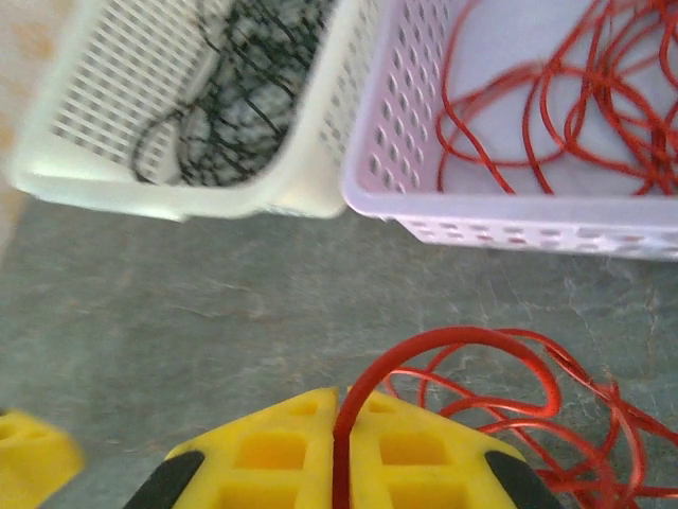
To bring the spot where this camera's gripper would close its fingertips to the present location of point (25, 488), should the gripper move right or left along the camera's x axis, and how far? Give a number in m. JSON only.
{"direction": "left", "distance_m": 0.119}

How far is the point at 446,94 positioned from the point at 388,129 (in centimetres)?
7.8

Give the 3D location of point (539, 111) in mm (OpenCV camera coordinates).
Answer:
(111, -78, 232)

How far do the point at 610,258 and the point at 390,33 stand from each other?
0.497 ft

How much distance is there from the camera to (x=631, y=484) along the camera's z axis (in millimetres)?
168

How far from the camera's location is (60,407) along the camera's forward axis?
0.35 meters

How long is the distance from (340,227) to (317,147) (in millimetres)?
108

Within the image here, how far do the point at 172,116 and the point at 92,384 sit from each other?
0.24m

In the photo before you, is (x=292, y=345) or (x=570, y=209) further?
(x=292, y=345)

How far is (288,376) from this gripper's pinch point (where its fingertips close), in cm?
17.4

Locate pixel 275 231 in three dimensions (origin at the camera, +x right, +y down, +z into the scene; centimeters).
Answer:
(-4.8, -1.4, 29.9)

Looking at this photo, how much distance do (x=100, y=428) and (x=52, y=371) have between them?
0.09 meters

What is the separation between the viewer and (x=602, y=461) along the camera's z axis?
171 mm

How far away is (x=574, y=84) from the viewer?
8.94 inches

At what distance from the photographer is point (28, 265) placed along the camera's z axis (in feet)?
1.47

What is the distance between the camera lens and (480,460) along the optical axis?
0.200ft

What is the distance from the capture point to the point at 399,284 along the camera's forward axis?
0.24m

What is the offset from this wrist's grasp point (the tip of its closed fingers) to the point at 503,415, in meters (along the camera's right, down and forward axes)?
(0.076, 0.043, 0.102)

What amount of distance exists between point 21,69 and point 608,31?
2.224 ft

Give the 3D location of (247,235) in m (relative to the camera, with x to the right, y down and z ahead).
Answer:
(-0.072, -0.011, 0.310)

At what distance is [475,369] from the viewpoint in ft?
0.69

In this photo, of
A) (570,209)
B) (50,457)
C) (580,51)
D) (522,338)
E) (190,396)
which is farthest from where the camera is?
(190,396)

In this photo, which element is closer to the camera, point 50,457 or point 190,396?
point 50,457

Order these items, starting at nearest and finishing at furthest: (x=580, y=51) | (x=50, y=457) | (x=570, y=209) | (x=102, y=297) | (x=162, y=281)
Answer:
(x=570, y=209) → (x=50, y=457) → (x=580, y=51) → (x=162, y=281) → (x=102, y=297)

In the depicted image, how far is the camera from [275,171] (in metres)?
0.17

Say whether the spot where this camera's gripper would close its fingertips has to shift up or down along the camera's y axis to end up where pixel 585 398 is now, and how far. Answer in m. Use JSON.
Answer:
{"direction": "down", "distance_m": 0.031}
